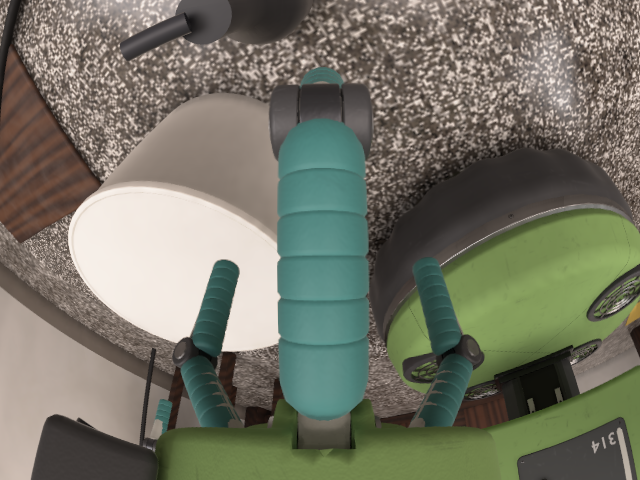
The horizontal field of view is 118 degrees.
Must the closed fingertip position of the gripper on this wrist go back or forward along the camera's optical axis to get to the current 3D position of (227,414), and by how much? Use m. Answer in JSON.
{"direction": "back", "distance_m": 0.045}

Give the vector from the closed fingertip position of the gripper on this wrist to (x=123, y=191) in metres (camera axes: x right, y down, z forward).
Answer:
(-0.160, -0.031, 0.082)

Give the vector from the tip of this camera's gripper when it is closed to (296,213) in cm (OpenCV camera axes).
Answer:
(-0.5, 0.5, -9.0)

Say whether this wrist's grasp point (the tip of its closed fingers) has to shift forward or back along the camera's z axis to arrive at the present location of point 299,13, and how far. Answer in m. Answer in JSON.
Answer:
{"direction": "forward", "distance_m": 0.058}

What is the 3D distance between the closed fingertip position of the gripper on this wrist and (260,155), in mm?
206

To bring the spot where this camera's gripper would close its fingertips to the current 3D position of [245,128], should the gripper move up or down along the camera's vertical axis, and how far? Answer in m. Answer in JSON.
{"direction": "up", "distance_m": 0.117}

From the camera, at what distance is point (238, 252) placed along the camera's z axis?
26.5 cm

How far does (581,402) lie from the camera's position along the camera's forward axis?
10.39 inches

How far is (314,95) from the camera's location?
0.146ft

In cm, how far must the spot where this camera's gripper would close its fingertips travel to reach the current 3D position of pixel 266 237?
12.5

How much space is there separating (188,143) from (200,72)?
0.167m

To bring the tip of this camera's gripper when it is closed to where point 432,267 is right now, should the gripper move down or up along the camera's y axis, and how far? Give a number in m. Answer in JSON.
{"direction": "down", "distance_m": 0.021}

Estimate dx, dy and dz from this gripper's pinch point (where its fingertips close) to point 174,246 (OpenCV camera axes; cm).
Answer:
(-13.4, 1.4, 12.9)

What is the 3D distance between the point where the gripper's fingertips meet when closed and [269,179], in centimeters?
18.3

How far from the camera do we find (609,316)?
0.361 metres

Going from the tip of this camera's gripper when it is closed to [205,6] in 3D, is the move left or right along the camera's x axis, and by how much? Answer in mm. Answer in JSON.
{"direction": "left", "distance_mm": 50}

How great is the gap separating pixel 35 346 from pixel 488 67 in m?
1.433

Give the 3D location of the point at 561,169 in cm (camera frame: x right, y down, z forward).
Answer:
(33.9, -9.9, 33.8)

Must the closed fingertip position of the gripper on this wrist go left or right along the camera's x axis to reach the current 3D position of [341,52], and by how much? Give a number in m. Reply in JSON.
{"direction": "right", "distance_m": 0.025}

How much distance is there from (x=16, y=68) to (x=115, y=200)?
43.8cm
